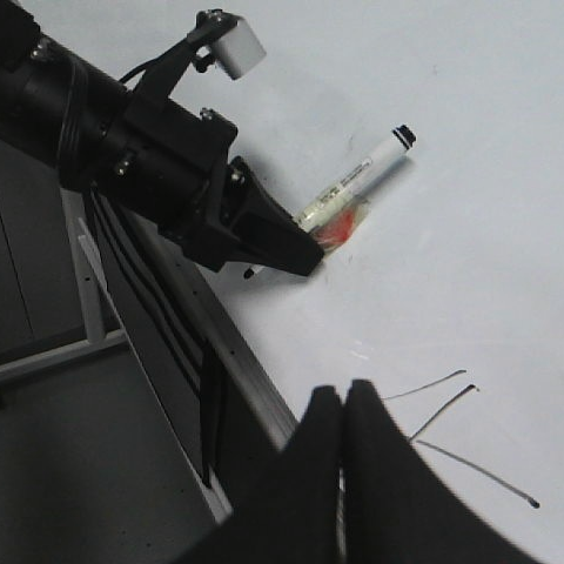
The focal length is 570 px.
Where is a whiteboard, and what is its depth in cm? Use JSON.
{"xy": [535, 255], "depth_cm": 31.1}
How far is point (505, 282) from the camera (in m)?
0.314
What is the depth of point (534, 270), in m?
0.308
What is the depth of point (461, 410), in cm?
30.3
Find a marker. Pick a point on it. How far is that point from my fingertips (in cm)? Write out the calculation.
Where the fingertips would meet: at (351, 425), depth: about 11.7 cm
Marker: at (336, 196), depth: about 36.6 cm
Ahead = object depth - fingertip depth = 36.6 - 11.7 = 24.9 cm
Right of the fingertips: about -0.8 cm
Down from the fingertips: about -7.8 cm
Straight-line distance = sqrt(ahead^2 + right^2 + down^2) = sqrt(24.9^2 + (-0.8)^2 + (-7.8)^2) = 26.1 cm
